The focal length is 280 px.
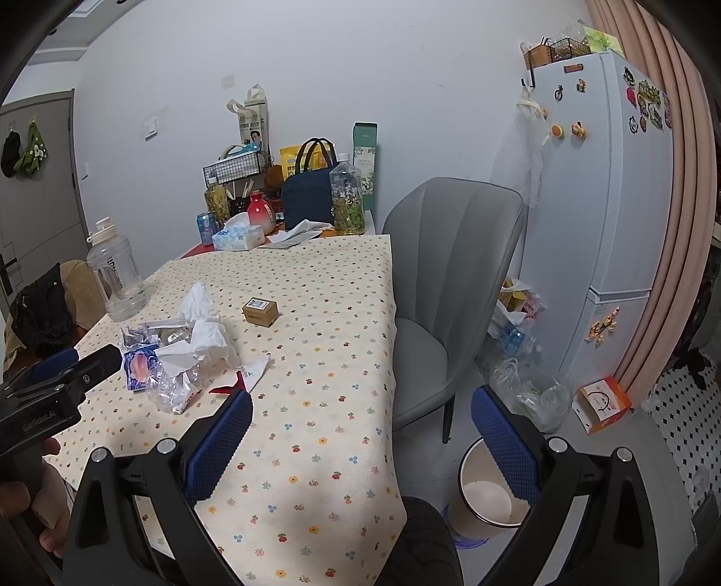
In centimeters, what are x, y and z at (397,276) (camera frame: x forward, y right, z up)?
(87.6, 11.8, 10.6)

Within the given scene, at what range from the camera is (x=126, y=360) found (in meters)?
0.27

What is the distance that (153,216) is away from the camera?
1.10m

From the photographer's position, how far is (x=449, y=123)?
900 millimetres

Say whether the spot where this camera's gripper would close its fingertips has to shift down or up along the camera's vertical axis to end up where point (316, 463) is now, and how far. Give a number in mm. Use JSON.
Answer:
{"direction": "down", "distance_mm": 97}

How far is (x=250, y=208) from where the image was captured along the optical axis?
2.609ft

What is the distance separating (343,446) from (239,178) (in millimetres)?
1043

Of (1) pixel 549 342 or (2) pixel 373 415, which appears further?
(1) pixel 549 342

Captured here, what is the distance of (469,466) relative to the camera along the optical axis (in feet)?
1.84

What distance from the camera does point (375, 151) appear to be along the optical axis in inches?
38.65

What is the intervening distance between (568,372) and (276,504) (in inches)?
44.80

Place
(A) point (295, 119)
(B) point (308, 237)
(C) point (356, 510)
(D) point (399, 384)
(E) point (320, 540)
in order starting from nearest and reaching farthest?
(E) point (320, 540)
(C) point (356, 510)
(D) point (399, 384)
(B) point (308, 237)
(A) point (295, 119)

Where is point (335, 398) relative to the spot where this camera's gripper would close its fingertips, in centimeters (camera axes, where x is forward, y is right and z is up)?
(14.7, -2.7, -5.6)

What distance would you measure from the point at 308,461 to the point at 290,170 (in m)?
0.94

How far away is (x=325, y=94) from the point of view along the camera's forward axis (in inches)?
33.61

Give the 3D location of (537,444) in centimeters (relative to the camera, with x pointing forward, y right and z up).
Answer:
(6.6, 5.5, -4.2)

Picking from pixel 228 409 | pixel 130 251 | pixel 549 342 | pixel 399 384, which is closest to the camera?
pixel 228 409

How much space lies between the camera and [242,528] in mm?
153

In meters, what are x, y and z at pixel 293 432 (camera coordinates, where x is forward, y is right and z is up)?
(0.240, -0.064, -0.118)

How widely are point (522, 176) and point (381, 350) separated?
3.639ft

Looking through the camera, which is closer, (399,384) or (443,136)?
(399,384)

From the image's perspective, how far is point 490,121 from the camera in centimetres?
87.0

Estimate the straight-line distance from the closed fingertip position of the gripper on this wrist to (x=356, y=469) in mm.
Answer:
126

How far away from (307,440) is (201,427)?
0.585 ft

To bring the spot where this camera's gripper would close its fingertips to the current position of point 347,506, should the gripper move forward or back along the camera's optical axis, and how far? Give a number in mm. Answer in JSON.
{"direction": "forward", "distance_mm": 48}

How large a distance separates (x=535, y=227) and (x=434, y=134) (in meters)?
0.59

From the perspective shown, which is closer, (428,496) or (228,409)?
(228,409)
